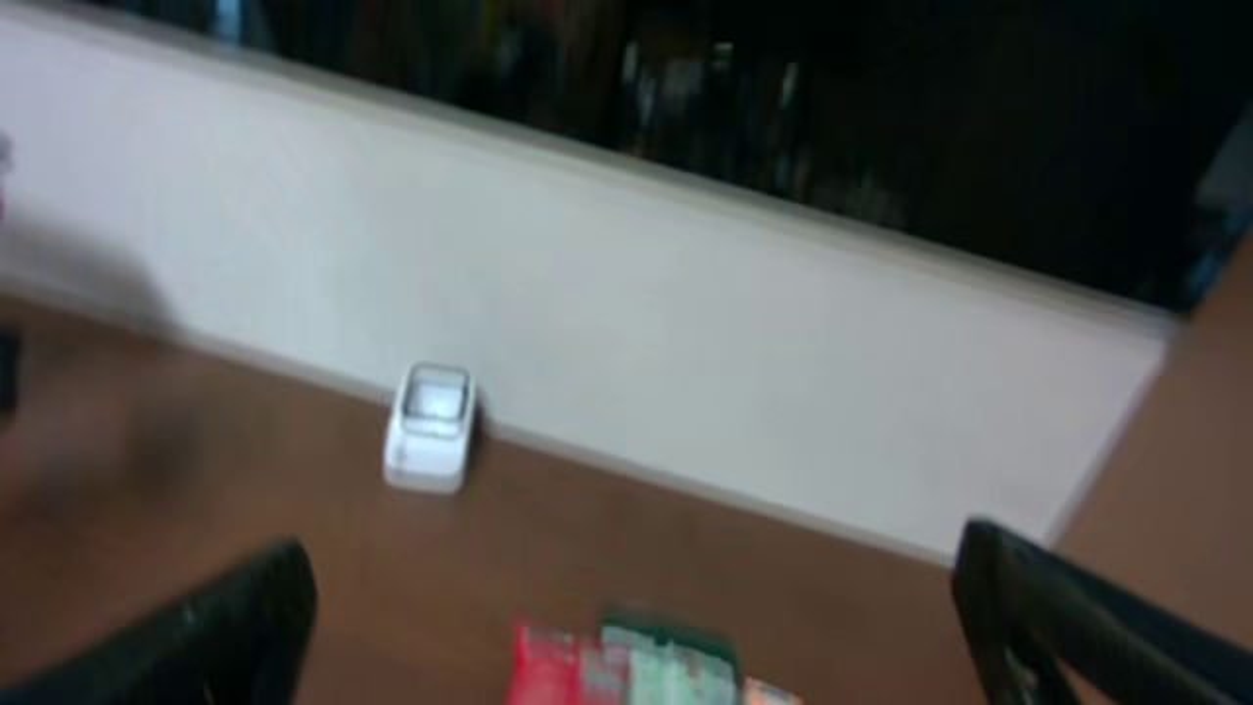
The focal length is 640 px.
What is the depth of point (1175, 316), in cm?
69.9
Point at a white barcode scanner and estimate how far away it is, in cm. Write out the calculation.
Position in the image: (433, 408)
Endpoints: (420, 490), (438, 364)
Size in pixels = sqrt((438 - 420)^2 + (490 - 364)^2) = 127 px
True size ≈ 15.3 cm
Distance = focal length * true size / size in pixels = 640 * 15.3 / 127 = 77.1 cm
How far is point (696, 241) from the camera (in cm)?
72.1
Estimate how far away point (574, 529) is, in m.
0.73
